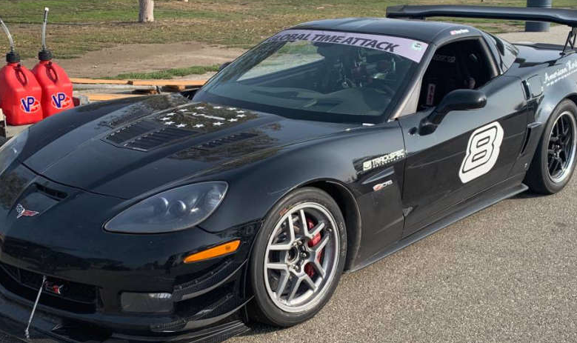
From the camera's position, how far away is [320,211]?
337cm

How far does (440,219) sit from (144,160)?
193 centimetres

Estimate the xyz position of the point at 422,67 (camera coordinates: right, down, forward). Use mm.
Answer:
(818, -634, 4188)

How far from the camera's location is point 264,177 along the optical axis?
315 cm

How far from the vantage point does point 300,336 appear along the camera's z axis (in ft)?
10.8

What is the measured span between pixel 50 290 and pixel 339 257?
1419 millimetres

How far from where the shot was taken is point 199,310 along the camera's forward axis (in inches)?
115

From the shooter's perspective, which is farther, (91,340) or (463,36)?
(463,36)

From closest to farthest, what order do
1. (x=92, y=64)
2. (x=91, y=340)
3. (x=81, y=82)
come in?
(x=91, y=340) → (x=81, y=82) → (x=92, y=64)

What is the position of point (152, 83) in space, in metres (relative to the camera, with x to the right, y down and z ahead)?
(-1.61, -1.04, 8.01)

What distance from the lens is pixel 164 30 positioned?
1668cm

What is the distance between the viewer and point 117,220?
2922 mm

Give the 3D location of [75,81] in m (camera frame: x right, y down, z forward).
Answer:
(-2.47, -1.04, 7.82)

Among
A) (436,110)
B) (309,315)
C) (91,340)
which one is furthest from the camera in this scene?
(436,110)

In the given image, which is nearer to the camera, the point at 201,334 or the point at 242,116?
the point at 201,334

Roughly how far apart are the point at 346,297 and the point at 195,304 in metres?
1.09

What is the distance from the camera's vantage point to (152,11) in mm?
17970

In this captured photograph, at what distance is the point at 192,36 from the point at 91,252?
13.5 metres

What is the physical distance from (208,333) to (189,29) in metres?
15.0

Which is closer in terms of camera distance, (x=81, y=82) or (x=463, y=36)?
(x=463, y=36)

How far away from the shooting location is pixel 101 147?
3.53m

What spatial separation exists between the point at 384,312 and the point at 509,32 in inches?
652

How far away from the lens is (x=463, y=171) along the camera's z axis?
4.26 metres
